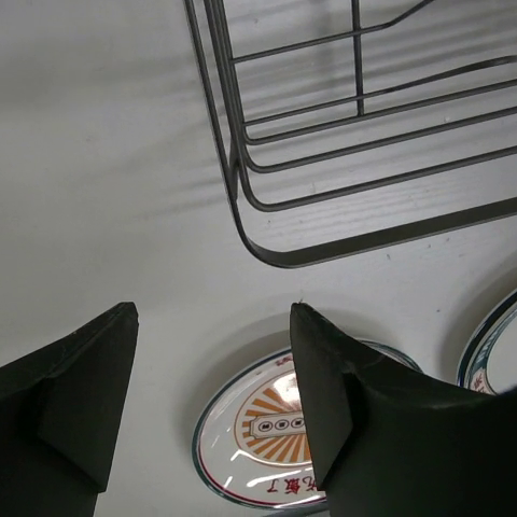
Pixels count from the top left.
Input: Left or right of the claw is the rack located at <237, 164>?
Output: I'd say right.
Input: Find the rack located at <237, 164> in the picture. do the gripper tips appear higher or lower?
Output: The gripper tips are lower in the picture.
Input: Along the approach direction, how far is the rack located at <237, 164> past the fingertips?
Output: The rack located at <237, 164>: 4.6 inches.
